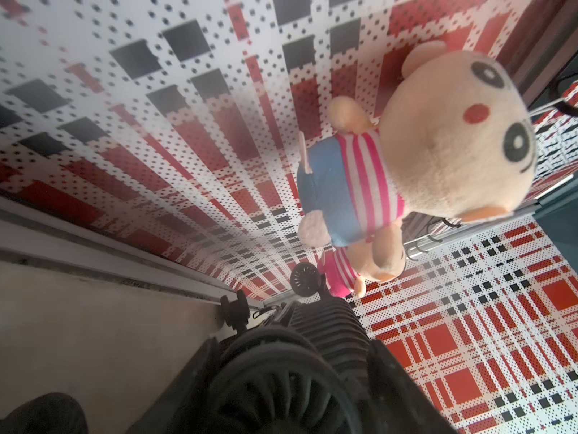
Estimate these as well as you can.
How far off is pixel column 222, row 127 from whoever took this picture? 208 mm.
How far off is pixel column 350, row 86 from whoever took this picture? 202 mm.
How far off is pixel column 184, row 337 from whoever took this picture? 322 mm.
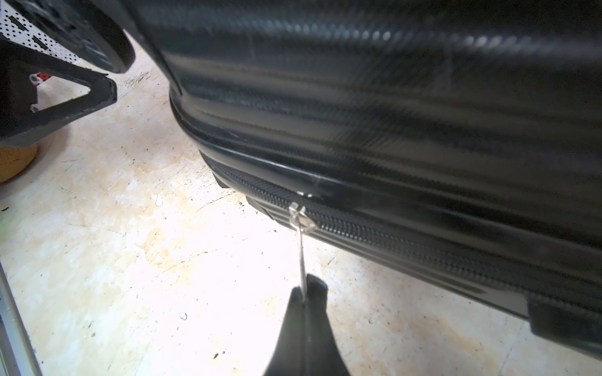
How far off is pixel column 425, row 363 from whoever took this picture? 157 mm.
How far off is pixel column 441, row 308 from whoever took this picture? 172 mm.
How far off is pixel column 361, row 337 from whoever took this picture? 170 mm.
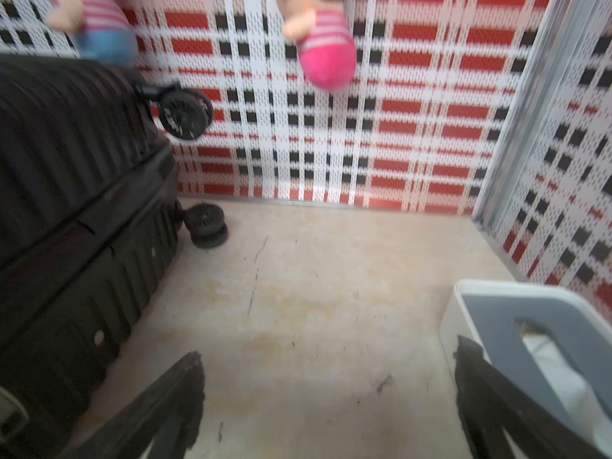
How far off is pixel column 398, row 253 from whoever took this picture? 411 mm.
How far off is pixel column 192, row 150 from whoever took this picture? 532 mm.
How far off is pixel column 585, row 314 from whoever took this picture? 230 mm.
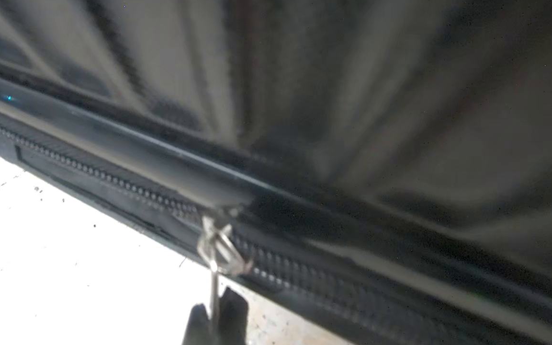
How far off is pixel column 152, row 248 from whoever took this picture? 191 mm.
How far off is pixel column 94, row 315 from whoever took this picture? 176 mm.
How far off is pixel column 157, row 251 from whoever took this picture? 191 mm.
